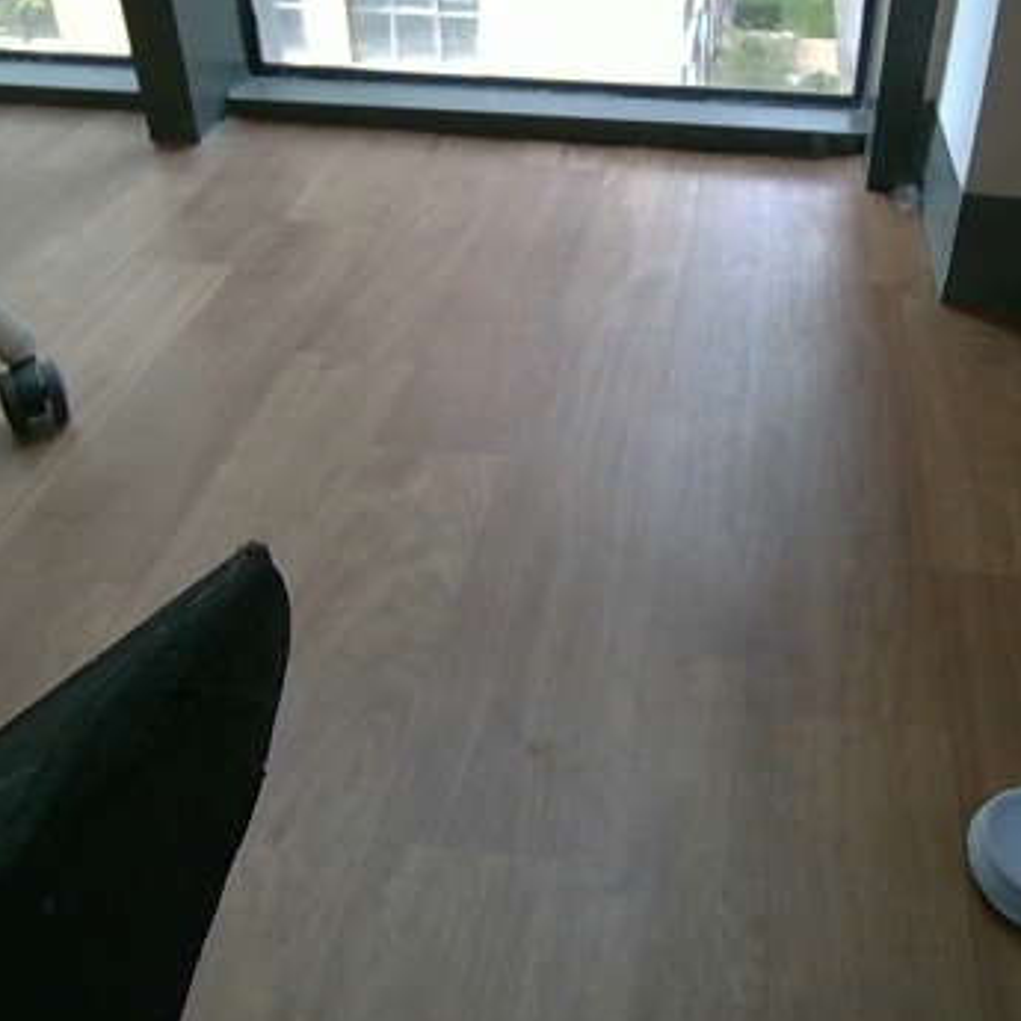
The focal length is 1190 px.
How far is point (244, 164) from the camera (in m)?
1.378
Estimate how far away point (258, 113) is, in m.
1.525
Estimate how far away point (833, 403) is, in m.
0.955
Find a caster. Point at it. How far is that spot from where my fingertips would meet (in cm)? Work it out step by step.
Where the fingertips would meet: pixel (754, 588), depth ≈ 10.2 cm
Caster: pixel (36, 409), depth ≈ 91.3 cm
Forward = object depth - fingertip depth = 91.3 - 10.2 = 81.1 cm
Right of the fingertips ≈ -48.6 cm
Down from the fingertips ≈ 3.4 cm
Distance = √(forward² + right² + down²) = √(81.1² + (-48.6)² + 3.4²) = 94.6 cm
